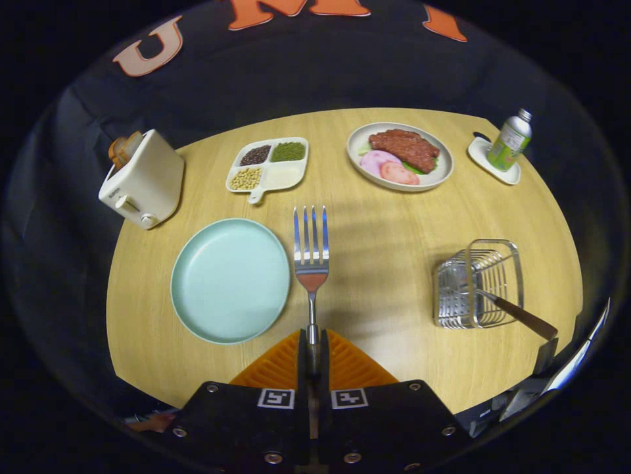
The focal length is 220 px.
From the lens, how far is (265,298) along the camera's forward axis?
28.3 centimetres

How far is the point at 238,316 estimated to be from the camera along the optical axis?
0.28 meters

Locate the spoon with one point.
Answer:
(516,315)

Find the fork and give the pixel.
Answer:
(311, 260)

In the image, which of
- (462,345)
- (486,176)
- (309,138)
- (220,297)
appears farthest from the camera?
(309,138)

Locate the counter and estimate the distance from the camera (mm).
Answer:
[388, 249], 297 mm

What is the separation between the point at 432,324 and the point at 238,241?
0.32 metres

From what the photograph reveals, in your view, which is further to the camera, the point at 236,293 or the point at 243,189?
the point at 243,189

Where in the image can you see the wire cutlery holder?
(478, 284)

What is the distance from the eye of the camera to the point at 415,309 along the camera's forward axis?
249 millimetres

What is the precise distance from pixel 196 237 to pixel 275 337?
22.5 cm

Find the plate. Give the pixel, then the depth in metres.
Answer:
[229,280], 0.307 metres

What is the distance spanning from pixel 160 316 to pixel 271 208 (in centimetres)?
31.9

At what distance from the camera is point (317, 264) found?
170 mm

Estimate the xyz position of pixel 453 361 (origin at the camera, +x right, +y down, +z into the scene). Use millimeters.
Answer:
(191, 192, 199)

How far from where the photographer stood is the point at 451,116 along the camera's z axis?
0.45 metres

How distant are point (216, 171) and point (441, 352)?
589 mm

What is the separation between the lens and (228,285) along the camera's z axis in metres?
0.30

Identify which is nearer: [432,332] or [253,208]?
[432,332]

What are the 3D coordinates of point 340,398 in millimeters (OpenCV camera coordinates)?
(9, 68, 57)

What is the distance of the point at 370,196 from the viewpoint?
34.6 cm

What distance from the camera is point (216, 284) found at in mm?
308
